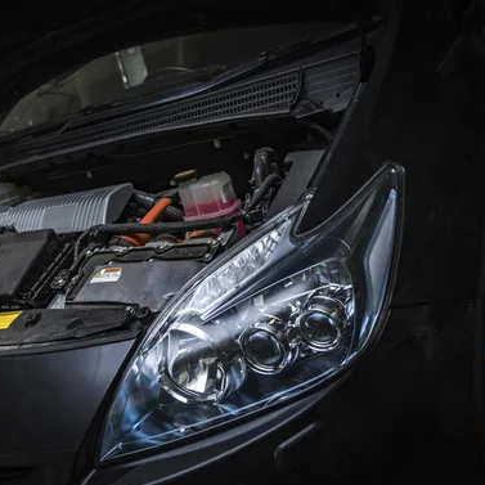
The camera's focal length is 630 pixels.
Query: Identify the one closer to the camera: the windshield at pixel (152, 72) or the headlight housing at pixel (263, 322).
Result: headlight housing
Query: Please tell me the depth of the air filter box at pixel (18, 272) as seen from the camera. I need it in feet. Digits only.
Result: 5.1
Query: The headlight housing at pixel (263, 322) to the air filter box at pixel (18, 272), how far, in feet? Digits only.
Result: 2.3
